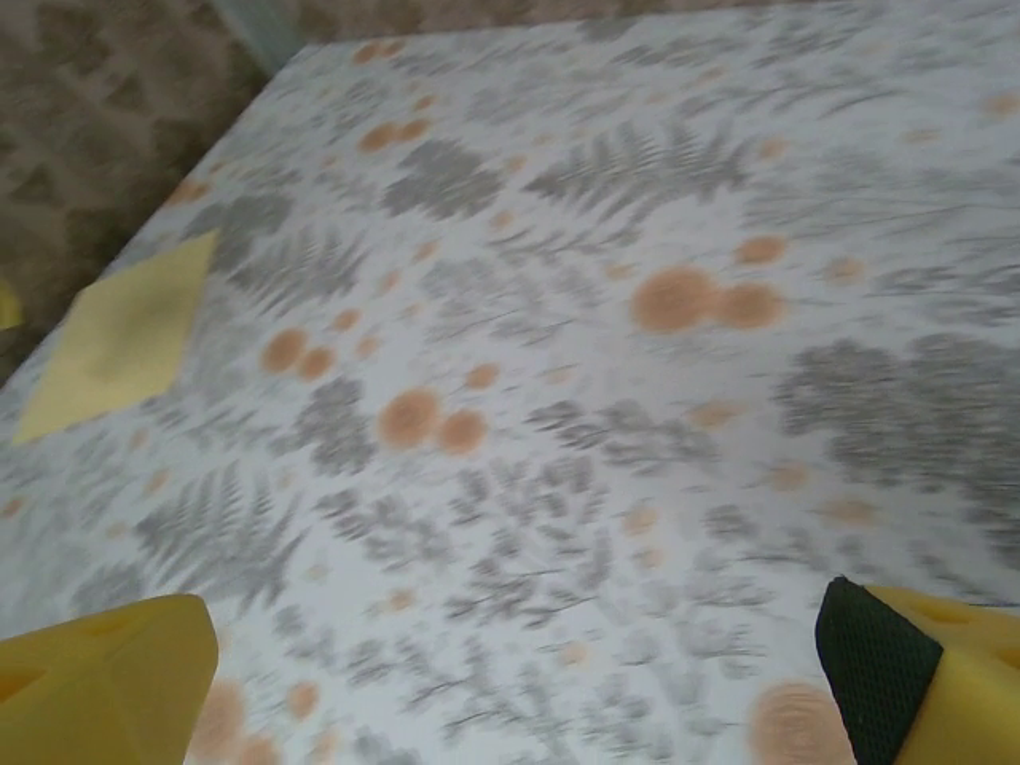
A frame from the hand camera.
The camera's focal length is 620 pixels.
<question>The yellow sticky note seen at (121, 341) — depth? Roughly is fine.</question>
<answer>Approximately 58 cm.</answer>
